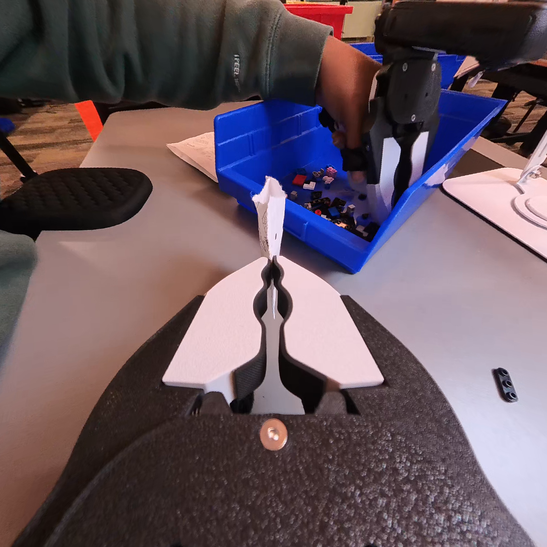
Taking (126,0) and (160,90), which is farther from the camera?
(160,90)

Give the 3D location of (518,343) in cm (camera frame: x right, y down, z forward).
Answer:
(20.4, 5.8, 19.1)

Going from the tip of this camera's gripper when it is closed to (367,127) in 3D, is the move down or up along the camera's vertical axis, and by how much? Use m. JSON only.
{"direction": "up", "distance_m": 0.124}

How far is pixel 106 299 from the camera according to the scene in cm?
21.9

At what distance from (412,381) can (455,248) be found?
10.53 inches

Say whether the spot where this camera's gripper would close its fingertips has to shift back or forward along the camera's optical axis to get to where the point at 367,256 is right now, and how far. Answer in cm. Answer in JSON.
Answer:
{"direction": "forward", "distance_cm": 4.5}

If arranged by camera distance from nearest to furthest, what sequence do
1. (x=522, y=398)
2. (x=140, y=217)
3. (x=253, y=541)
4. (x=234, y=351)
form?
1. (x=253, y=541)
2. (x=234, y=351)
3. (x=522, y=398)
4. (x=140, y=217)

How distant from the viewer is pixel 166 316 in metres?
0.208

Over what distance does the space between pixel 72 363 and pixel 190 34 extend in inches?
12.15

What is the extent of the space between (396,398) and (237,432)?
0.041m

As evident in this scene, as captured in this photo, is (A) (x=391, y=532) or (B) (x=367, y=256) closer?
(A) (x=391, y=532)

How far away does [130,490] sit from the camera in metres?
0.042

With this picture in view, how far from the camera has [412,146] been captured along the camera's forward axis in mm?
234

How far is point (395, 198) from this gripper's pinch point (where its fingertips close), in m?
0.207

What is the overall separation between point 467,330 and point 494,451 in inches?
3.43

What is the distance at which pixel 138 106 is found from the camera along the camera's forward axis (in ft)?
1.988

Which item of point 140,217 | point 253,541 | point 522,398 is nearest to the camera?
point 253,541

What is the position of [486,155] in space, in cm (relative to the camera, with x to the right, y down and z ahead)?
(38.3, -21.2, 41.2)

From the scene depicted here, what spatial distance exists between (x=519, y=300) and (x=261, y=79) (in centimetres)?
33.3

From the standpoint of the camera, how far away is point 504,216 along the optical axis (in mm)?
293

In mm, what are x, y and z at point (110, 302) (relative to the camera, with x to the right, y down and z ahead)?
(-153, 28, 217)

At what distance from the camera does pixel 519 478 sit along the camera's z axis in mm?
137

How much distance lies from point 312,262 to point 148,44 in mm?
262

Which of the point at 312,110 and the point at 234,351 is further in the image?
the point at 312,110

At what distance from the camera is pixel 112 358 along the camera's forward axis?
18.3 cm

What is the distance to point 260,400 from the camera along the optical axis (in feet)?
0.538

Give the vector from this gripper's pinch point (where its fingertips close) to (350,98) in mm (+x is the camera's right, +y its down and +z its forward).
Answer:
(77, -164, 82)
